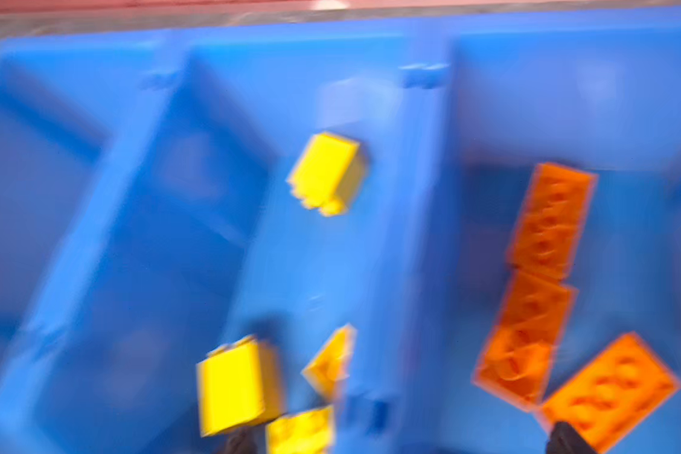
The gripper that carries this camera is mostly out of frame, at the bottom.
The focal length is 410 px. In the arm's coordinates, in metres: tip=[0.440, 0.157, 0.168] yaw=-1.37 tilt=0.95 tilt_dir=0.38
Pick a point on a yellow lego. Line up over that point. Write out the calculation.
Yellow lego: at (239, 383)
Where the gripper would land: (455, 441)
Offset right in the picture: about -0.118 m
Offset up in the picture: about 0.028 m
Picture right, in the arm's axes = (cos(yaw), sin(yaw)) = (cos(-1.37), sin(-1.37)) = (0.199, -0.980)
Picture up, in the arm's axes = (-sin(yaw), cos(yaw)) = (0.980, 0.199)
Move = offset right * picture right + offset up * picture up = -0.118 * (0.199, -0.980) + 0.028 * (0.980, 0.199) = (0.004, 0.121) m
Goal = tip + move = (0.440, 0.157) + (0.004, 0.121) = (0.444, 0.278) m
Distance to move = sqrt(0.004^2 + 0.121^2) = 0.121 m
Lined up to begin with (within 0.02 m)? 0.121 >= 0.02, so no
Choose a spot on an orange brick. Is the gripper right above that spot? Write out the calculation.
Orange brick: at (626, 383)
Where the gripper would land: (455, 441)
Offset right in the picture: about 0.091 m
Offset up in the picture: about 0.024 m
Picture right, in the arm's axes = (cos(yaw), sin(yaw)) = (cos(-1.37), sin(-1.37)) = (0.199, -0.980)
Picture up, in the arm's axes = (-sin(yaw), cos(yaw)) = (0.980, 0.199)
Move = offset right * picture right + offset up * picture up = 0.091 * (0.199, -0.980) + 0.024 * (0.980, 0.199) = (0.042, -0.084) m
Goal = tip + move = (0.440, 0.157) + (0.042, -0.084) = (0.482, 0.073) m
Distance to move = sqrt(0.042^2 + (-0.084)^2) = 0.094 m
Lined up (within 0.02 m)? 0.094 >= 0.02, so no
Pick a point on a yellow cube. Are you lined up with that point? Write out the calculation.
Yellow cube: at (300, 436)
Where the gripper would land: (455, 441)
Offset right in the picture: about -0.074 m
Offset up in the picture: about 0.003 m
Picture right, in the arm's axes = (cos(yaw), sin(yaw)) = (cos(-1.37), sin(-1.37)) = (0.199, -0.980)
Picture up, in the arm's axes = (-sin(yaw), cos(yaw)) = (0.980, 0.199)
Move = offset right * picture right + offset up * picture up = -0.074 * (0.199, -0.980) + 0.003 * (0.980, 0.199) = (-0.012, 0.073) m
Goal = tip + move = (0.440, 0.157) + (-0.012, 0.073) = (0.428, 0.230) m
Distance to move = sqrt((-0.012)^2 + 0.073^2) = 0.074 m
Lined up (within 0.02 m)? 0.074 >= 0.02, so no
